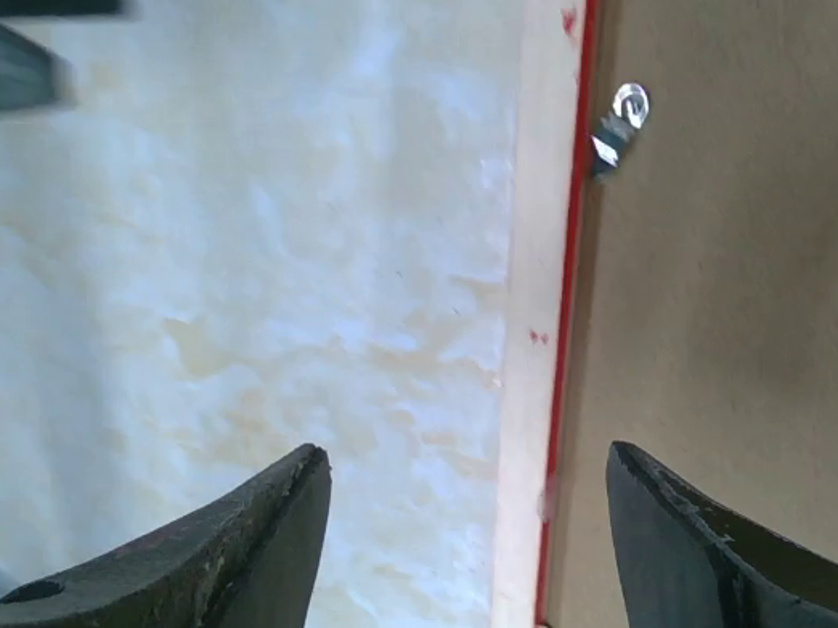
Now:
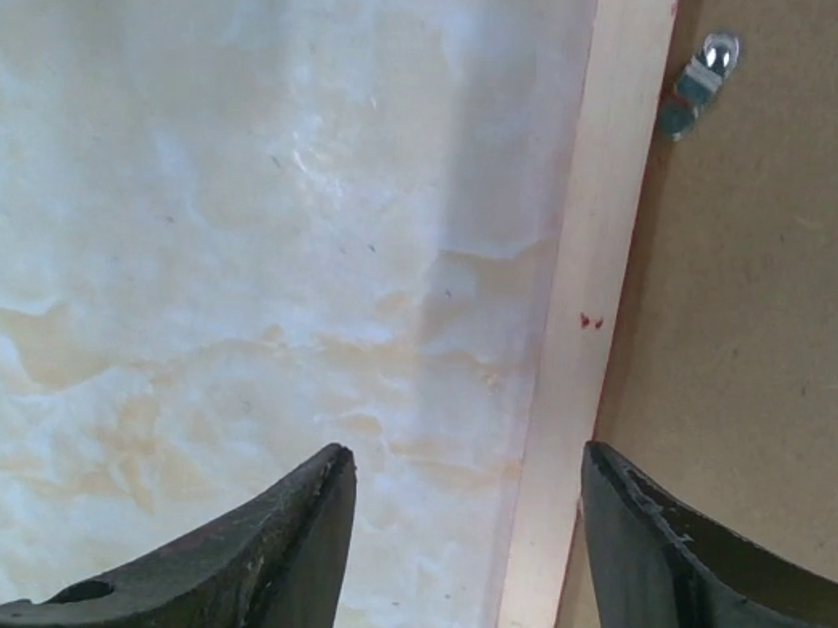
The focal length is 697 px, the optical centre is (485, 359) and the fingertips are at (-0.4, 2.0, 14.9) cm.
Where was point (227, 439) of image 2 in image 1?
[309, 423]
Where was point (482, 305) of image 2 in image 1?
[480, 321]
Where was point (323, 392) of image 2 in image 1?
[372, 389]
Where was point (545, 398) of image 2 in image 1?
[521, 402]
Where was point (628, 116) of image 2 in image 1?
[546, 166]
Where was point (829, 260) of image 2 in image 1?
[745, 287]
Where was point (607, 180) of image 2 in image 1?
[537, 219]
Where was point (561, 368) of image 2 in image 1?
[520, 377]
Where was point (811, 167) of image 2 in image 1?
[720, 201]
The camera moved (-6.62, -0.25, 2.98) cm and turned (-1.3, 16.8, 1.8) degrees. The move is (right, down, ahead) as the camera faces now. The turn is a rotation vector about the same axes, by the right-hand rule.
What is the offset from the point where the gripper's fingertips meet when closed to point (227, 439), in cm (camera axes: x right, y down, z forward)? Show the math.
In image 1: (309, 423)
Lens distortion: small
With the camera's turn undone = (309, 423) rotated by (1.3, -16.8, -1.8) degrees = (70, 424)
Parallax in x = 70 - 227 = -157 px
Pixels from centre = 70 - 485 = -415 px
Depth = (focal length × move right - pixels from centre × move ahead) / parallax = (697 × (-6.62) - (-415) × 2.98) / (-157) = (-4614.14 - (-1236.7)) / (-157) = -3377.44 / (-157) = 21.5 cm
Right of the camera = (x - centre x) × depth / focal length = (227 - 485) × 21.5 / 697 = -8.0 cm
Down from the camera = (y - centre y) × depth / focal length = (439 - 359) × 21.5 / 697 = 2.5 cm
From the fingertips = (right, down, depth) - fingertips = (-8.0, 2.5, 21.5) - (-0.4, 2.0, 14.9) = (-7.6, 0.5, 6.6) cm
Between the fingers? no
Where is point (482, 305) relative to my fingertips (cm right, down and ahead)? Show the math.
In image 1: (480, 321)
Lens distortion: small
With the camera's turn undone = (480, 321) rotated by (1.3, -16.8, -1.8) degrees = (267, 306)
Parallax in x = 267 - 482 = -215 px
Pixels from centre = 267 - 485 = -218 px
Depth = (focal length × move right - pixels from centre × move ahead) / parallax = (697 × (-6.62) - (-218) × 2.98) / (-215) = (-4614.14 - (-649.64)) / (-215) = -3964.5 / (-215) = 18.4 cm
Right of the camera = (x - centre x) × depth / focal length = (482 - 485) × 18.4 / 697 = -0.1 cm
Down from the camera = (y - centre y) × depth / focal length = (305 - 359) × 18.4 / 697 = -1.4 cm
From the fingertips = (right, down, depth) - fingertips = (-0.1, -1.4, 18.4) - (-0.4, 2.0, 14.9) = (0.3, -3.4, 3.5) cm
Between the fingers? no
